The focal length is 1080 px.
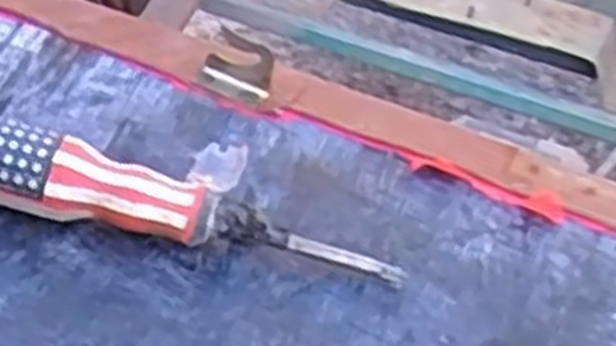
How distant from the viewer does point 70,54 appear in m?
0.537

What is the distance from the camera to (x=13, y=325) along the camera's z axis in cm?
39.7

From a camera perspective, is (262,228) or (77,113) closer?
(262,228)

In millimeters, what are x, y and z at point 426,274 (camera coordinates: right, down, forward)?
(48, 42, 447)

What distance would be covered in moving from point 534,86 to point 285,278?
772 mm

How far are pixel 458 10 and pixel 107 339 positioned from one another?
0.839 m

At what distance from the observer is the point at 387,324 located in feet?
1.389

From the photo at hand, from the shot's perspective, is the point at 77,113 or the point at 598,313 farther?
the point at 77,113

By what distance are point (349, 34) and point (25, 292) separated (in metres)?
0.852

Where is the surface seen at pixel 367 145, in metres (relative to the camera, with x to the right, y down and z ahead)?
(0.027, -0.013, 0.505)

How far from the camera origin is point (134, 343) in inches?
15.70

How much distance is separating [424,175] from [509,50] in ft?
2.299

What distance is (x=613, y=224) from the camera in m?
0.482

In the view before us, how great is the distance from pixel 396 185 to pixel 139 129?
0.395 ft

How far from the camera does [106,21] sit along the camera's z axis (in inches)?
21.85

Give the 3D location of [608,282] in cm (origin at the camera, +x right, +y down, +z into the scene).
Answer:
(12.3, 4.5, 45.3)

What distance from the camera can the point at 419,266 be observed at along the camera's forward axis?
0.450 meters

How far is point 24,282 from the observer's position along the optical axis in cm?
41.4

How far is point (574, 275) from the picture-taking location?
0.455 m

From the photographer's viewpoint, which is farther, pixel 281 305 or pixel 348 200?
pixel 348 200

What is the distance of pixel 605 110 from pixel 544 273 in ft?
2.293
